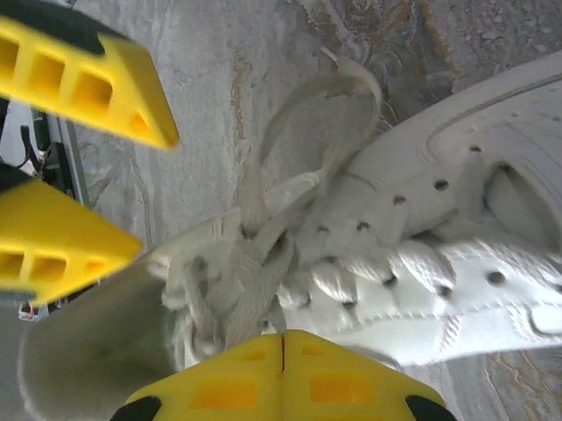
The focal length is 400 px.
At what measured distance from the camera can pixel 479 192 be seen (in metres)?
0.107

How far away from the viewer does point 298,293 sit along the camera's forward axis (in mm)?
115

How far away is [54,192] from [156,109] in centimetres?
7.5

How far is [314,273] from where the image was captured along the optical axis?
0.372 ft

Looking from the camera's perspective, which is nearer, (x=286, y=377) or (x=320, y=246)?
(x=286, y=377)

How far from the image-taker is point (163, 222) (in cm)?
31.1

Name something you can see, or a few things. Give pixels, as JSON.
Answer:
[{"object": "white lace", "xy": [252, 287]}]

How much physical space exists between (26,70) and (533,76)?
151 millimetres

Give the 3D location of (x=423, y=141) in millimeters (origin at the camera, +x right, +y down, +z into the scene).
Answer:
(47, -23, 132)

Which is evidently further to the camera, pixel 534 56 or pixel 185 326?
pixel 534 56

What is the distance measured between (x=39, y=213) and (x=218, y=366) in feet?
0.368

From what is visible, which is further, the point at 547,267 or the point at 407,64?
the point at 407,64

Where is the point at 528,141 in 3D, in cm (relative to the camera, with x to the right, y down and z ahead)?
(6.6, -1.9, 10.6)

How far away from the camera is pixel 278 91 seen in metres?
0.254

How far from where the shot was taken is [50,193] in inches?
6.56

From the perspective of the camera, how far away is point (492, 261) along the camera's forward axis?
0.097 m

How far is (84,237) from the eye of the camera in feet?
0.480

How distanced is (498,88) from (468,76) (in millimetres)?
58
